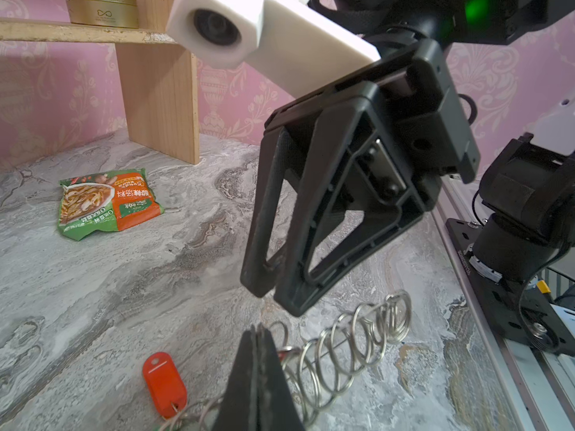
1. gripper right or left of the green-orange packet?
right
2. Going from the green-orange packet at 109,200 to the red-tagged key at 163,379, what are the camera-frame left/right, up/down and forward/back distances? In meters, please. Positive means right and down and forward.
(+0.138, +0.121, -0.171)
